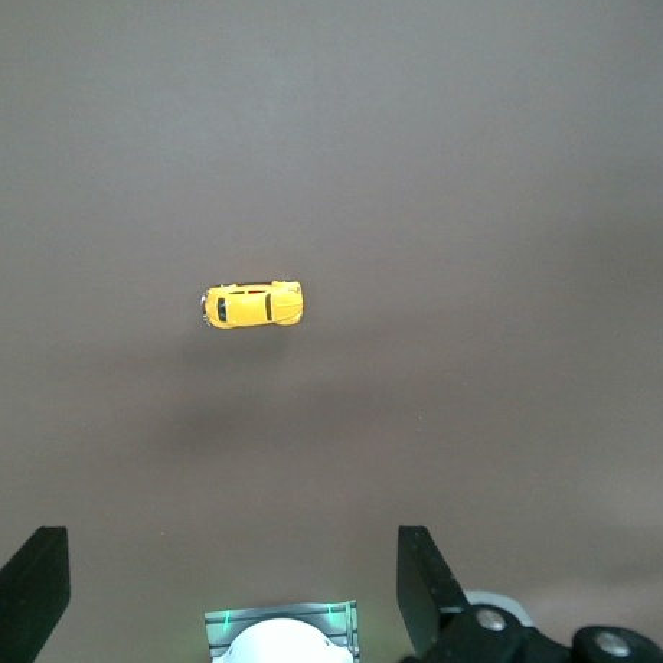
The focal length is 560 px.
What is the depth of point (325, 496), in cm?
67.7
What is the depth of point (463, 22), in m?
0.56
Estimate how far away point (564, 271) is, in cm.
62.2
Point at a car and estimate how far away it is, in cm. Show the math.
Pixel: (252, 303)
Opposite edges: (202, 308), (303, 301)
Size in pixels = √((303 - 202)² + (308 - 301)²) = 101 px
True size ≈ 10.8 cm
Distance from the camera = focal length × true size / size in pixels = 560 × 10.8 / 101 = 59.9 cm
